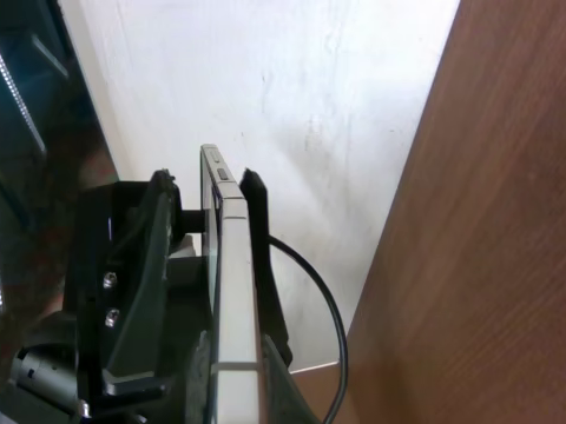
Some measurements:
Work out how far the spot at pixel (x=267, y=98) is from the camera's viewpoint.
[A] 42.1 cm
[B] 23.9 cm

A

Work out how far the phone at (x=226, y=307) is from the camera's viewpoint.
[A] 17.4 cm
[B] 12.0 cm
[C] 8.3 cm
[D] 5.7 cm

C

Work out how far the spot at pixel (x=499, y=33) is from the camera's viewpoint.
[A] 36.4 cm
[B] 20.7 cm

A

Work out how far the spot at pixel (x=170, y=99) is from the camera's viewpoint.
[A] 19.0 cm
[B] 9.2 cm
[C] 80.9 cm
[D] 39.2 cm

D

